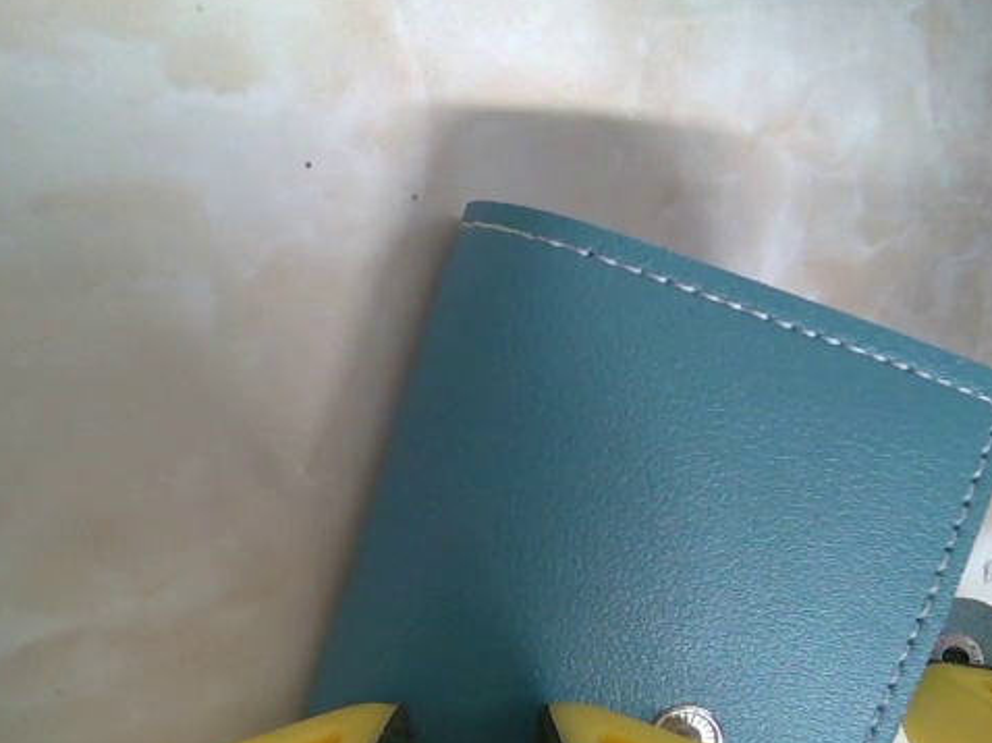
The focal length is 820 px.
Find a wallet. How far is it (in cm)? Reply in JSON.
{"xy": [675, 482], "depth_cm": 9.1}
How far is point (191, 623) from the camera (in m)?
0.089
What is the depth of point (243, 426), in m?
0.088
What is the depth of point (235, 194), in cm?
8.3
